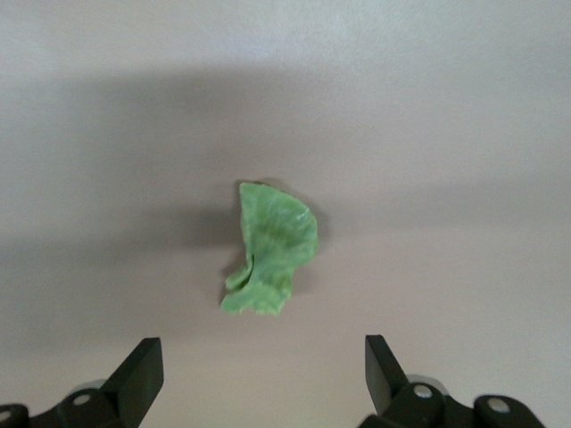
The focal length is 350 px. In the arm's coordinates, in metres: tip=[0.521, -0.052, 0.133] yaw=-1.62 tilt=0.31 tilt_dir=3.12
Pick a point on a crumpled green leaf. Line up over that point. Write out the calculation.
Crumpled green leaf: at (269, 252)
Where the gripper would land: (271, 223)
Gap right in the image ≈ -0.002 m
Gap up in the image ≈ -0.027 m
Image right, in the arm's axes = (cos(yaw), sin(yaw)) = (cos(-1.62), sin(-1.62)) = (-0.049, -0.999)
Image up, in the arm's axes = (-sin(yaw), cos(yaw)) = (0.999, -0.049)
Move = gap right × image right + gap up × image up = -0.002 × (-0.049, -0.999) + (-0.027) × (0.999, -0.049) = (-0.027, 0.003) m
Target = tip + move = (0.521, -0.052) + (-0.027, 0.003) = (0.494, -0.049) m
Distance to move = √((-0.027)² + 0.003²) = 0.027 m
Lined up before moving (within 0.02 m)? 0.027 ≥ 0.02, so no
